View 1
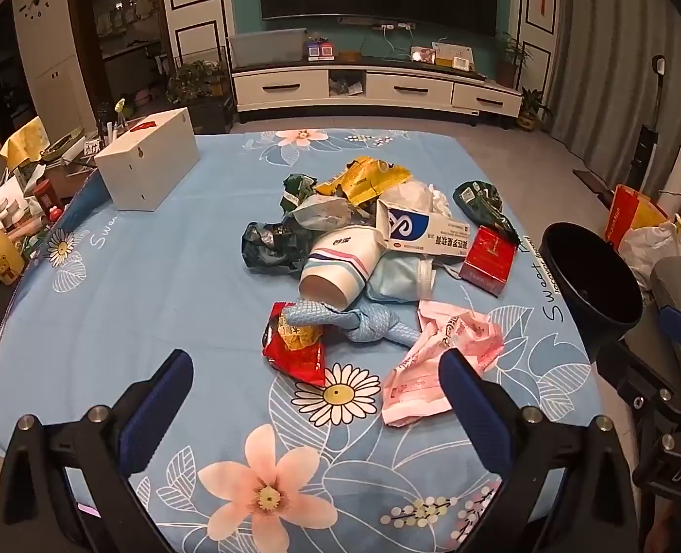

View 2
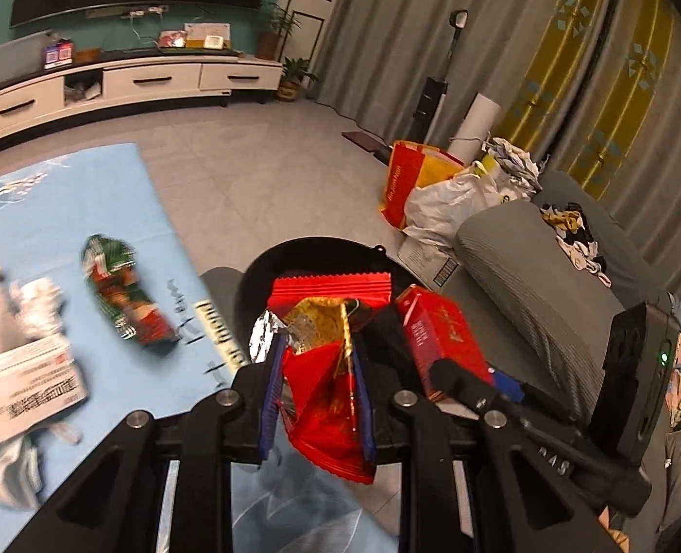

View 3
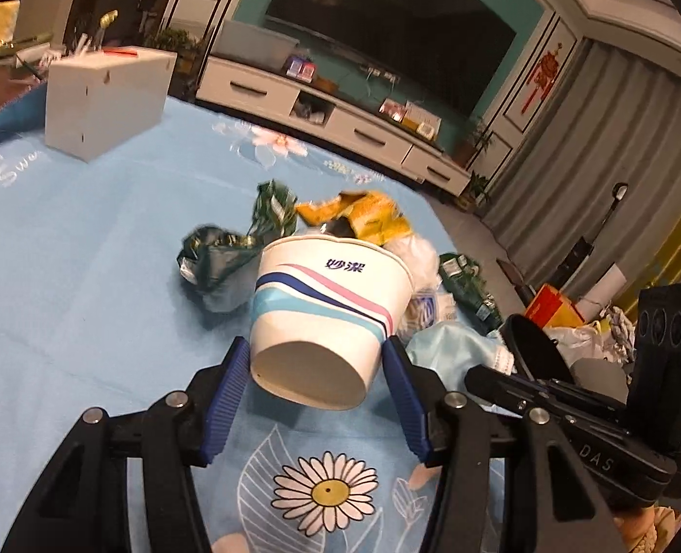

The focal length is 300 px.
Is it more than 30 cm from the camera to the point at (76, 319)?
No
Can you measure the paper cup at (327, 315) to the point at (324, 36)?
206.1 cm
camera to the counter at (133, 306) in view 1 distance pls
28.9 cm
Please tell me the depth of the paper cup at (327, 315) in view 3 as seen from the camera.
11.8 cm
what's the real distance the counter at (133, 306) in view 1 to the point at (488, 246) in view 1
43.2 cm
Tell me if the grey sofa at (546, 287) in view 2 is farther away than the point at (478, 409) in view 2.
Yes
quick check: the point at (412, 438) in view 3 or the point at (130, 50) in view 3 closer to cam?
The point at (412, 438) in view 3
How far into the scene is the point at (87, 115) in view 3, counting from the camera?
19.7 cm
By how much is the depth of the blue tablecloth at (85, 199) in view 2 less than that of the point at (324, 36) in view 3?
121.0 cm
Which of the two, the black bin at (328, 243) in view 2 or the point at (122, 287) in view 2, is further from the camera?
The black bin at (328, 243) in view 2
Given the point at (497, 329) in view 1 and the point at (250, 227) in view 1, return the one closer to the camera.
The point at (497, 329) in view 1
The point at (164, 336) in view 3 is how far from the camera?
17.3 cm
